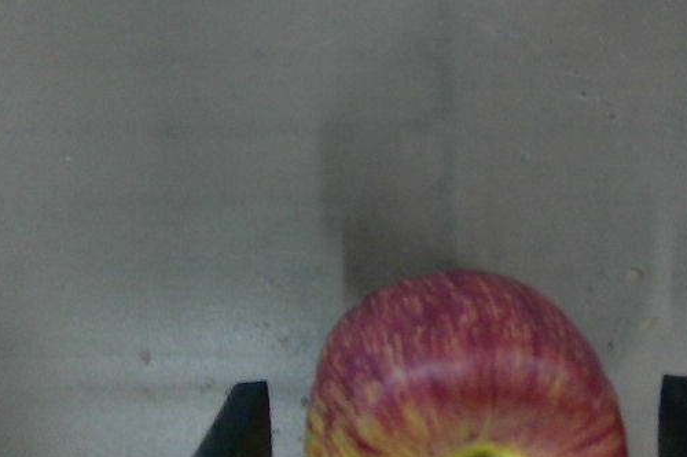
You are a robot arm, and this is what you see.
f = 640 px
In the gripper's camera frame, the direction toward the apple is up.
